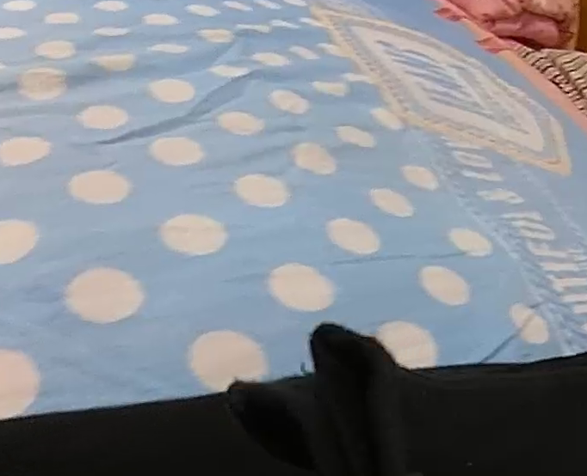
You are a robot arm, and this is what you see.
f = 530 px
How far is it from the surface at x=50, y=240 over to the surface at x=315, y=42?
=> 38.6 cm
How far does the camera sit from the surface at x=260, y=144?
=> 33.8 cm
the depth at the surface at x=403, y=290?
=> 27.4 cm
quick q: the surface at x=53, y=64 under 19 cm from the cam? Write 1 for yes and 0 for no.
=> 0
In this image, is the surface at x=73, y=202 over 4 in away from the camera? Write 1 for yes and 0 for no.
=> 1
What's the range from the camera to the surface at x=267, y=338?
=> 22.0 cm
